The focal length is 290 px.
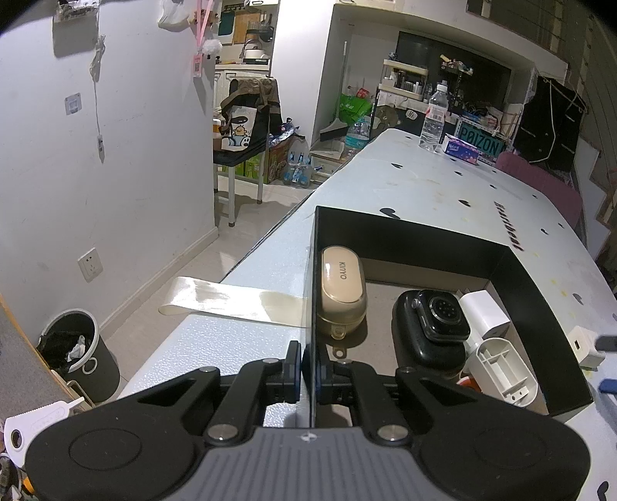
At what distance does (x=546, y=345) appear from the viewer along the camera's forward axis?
0.168 meters

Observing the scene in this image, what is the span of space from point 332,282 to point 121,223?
0.970m

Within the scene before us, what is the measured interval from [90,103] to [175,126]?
400 mm

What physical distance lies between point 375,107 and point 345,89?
1.581 feet

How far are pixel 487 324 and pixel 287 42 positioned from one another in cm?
224.1

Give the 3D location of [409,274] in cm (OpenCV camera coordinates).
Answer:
(9.5, -0.7, 25.6)

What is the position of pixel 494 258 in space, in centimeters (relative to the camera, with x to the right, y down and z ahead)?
(18.5, -2.3, 24.1)

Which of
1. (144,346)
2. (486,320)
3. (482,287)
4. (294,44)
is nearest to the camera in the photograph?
(486,320)

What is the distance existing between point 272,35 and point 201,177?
1.582 m

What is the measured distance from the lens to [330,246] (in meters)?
0.229

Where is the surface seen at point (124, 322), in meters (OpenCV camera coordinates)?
(-0.749, 0.169, 1.002)

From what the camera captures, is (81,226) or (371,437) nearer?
(371,437)

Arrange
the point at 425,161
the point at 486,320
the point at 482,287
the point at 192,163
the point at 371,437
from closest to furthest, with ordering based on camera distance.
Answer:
1. the point at 371,437
2. the point at 486,320
3. the point at 482,287
4. the point at 425,161
5. the point at 192,163

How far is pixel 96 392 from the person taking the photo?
691 mm

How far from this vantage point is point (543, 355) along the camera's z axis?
16.9 cm

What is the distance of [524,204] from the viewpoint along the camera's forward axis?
0.609 meters

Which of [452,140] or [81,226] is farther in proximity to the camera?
[452,140]

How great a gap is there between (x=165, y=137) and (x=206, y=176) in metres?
0.344

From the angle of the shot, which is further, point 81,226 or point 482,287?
point 81,226

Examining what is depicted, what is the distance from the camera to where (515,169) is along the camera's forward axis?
1336 mm

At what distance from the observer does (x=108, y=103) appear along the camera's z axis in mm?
587

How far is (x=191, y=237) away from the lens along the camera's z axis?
128.4 centimetres

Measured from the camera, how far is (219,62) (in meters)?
2.136
